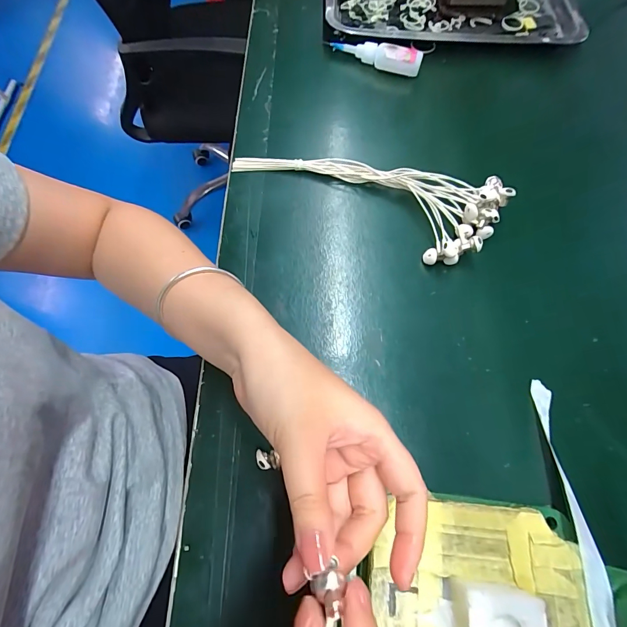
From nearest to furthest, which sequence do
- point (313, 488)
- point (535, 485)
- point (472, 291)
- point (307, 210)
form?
point (313, 488)
point (535, 485)
point (472, 291)
point (307, 210)

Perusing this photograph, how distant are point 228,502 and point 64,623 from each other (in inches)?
5.80

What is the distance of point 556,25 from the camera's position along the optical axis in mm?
494

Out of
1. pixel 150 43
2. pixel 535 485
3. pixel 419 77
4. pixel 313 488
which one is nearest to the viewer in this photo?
pixel 313 488

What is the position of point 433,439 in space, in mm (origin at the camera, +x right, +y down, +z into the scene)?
(98, 103, 290)

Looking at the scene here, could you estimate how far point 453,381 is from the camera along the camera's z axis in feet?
0.997

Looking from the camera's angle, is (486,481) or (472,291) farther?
(472,291)

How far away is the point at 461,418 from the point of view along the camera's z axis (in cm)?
29.4

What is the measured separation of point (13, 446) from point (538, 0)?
80.1cm

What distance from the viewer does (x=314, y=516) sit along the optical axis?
0.157m

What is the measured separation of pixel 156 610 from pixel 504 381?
380 millimetres

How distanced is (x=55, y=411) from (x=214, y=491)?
12.6cm

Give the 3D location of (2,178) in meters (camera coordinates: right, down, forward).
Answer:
(-0.195, -0.085, 0.222)

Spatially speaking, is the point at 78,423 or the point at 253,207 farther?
the point at 253,207

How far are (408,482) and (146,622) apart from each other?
31.9 centimetres

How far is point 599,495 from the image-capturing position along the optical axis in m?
0.266

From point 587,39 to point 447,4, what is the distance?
190 mm

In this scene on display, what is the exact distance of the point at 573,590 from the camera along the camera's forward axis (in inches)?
8.75

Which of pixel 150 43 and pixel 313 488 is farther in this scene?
pixel 150 43

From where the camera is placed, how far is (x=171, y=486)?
36.1 cm

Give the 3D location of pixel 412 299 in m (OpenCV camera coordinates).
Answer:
(0.093, -0.013, 0.334)

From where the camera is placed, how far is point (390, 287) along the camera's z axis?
340 millimetres

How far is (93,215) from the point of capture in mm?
291
